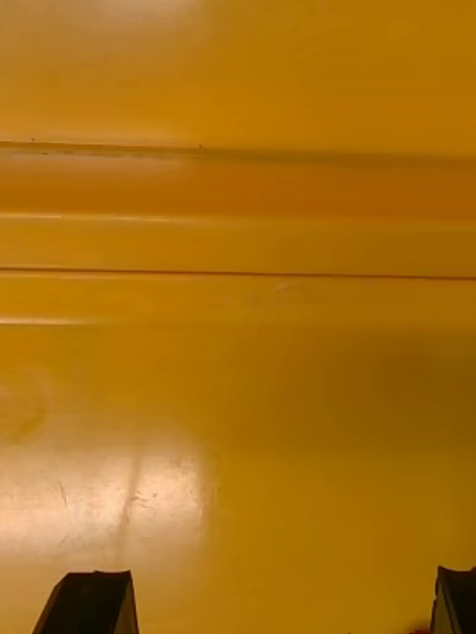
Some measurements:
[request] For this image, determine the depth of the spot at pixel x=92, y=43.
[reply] 20.8 centimeters.
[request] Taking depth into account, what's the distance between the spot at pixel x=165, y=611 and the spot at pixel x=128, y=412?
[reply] 10.1 centimeters.
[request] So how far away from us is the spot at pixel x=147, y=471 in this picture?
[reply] 27.3 centimeters.
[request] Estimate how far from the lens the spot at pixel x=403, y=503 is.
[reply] 28.2 centimeters.
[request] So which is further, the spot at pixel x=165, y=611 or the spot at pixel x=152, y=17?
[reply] The spot at pixel x=165, y=611.
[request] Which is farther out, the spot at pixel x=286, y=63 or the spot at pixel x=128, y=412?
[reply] The spot at pixel x=128, y=412.
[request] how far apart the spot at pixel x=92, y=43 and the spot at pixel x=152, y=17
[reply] 2.0 centimeters.
